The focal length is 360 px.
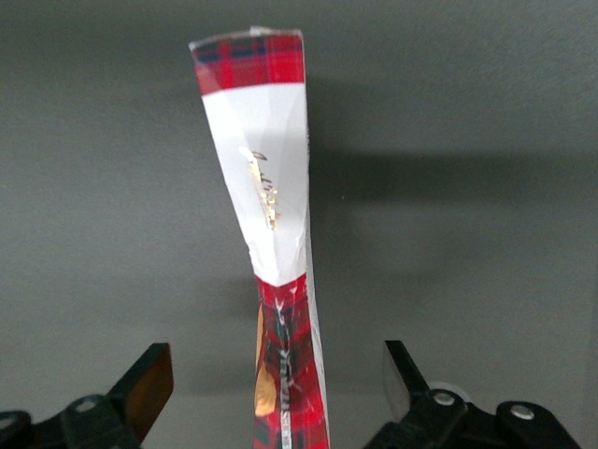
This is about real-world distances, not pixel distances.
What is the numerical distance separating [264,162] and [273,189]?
0.033 ft

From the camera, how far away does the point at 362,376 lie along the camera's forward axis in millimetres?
272

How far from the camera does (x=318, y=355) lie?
0.546ft

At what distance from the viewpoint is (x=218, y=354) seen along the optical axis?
26.9 centimetres

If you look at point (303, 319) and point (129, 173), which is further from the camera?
point (129, 173)

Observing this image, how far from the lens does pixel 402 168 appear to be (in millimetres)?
235

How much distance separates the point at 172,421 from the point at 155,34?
0.277m

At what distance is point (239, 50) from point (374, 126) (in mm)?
127

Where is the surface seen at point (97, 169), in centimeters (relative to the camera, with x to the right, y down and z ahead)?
(-13.4, -3.9, 23.6)

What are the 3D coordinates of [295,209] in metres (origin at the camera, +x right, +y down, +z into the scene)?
(-0.002, -0.008, 0.135)

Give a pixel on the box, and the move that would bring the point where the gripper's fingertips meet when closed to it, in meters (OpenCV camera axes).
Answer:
[266,225], offset (-0.001, -0.054, -0.030)

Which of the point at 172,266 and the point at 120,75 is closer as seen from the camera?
the point at 120,75

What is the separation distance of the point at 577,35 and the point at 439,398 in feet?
0.768

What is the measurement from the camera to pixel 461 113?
0.742 ft

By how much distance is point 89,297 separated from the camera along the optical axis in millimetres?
258

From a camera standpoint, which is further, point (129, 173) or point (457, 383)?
point (457, 383)

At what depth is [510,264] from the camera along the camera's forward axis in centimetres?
25.0

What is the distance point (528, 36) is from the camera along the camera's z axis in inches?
8.46
